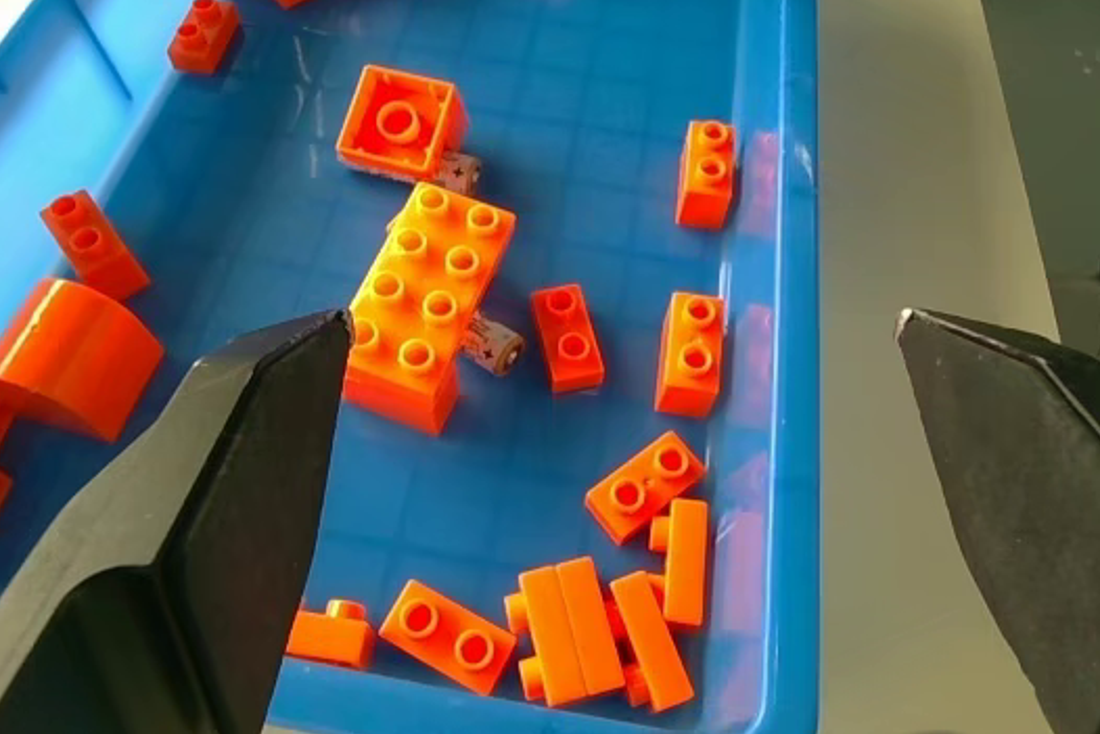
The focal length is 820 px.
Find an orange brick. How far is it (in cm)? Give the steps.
Pixel: (431, 628)
Edges: (394, 607), (503, 669)
Size in the image = √((503 - 394)² + (669 - 607)²) = 125 px
True size ≈ 2.9 cm
Distance from the camera = focal length × true size / size in the image = 820 × 2.9 / 125 = 19.0 cm
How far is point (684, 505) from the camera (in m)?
0.203
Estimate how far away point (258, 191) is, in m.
0.264
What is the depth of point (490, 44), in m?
0.302
